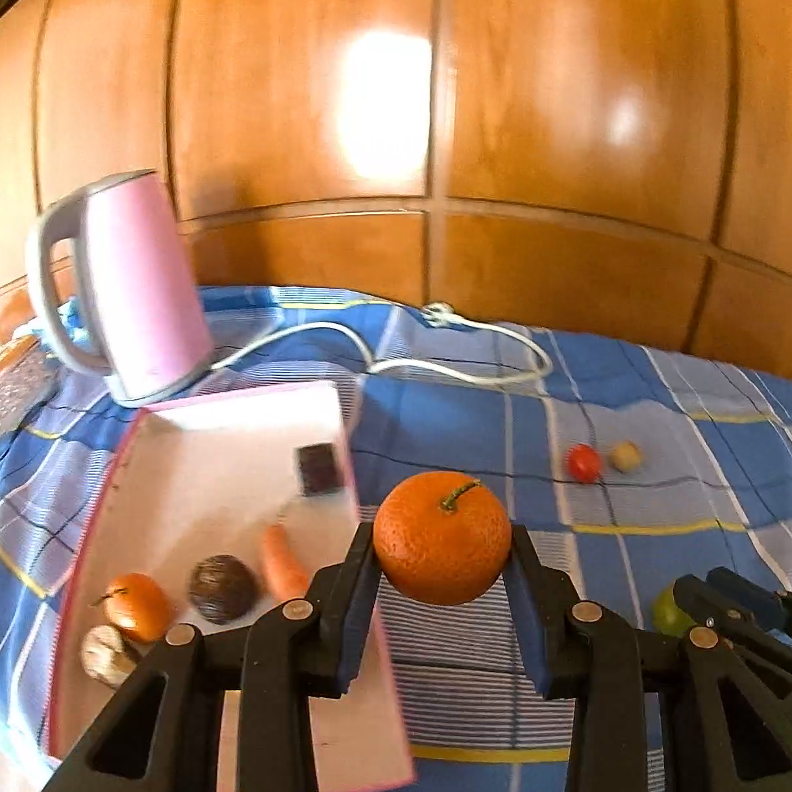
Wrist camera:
**Question:** A curtain is lowered over the photo from its top edge. Which of the dark round fruit at [221, 589] or the pink kettle gets covered first?
A) the pink kettle
B) the dark round fruit
**Answer:** A)

**Question:** After turning this image a quarter turn clockwise, is the carrot below or above the pink kettle?
A) above
B) below
**Answer:** B)

**Question:** If the wrist camera rolled 180 degrees about its lens axis, on which side of the carrot would the pink kettle appear, right or left?
A) left
B) right
**Answer:** B)

**Question:** A point one quarter of the way from the orange mandarin at [442, 537] toward the dark round fruit at [221, 589] lies on which side of the orange mandarin at [442, 537], left or right?
A) left
B) right
**Answer:** A)

**Question:** For someone facing the camera, would it be right to tell them the orange mandarin at [442, 537] is on their left compared to the dark block at [319, 469]?
A) yes
B) no
**Answer:** A)

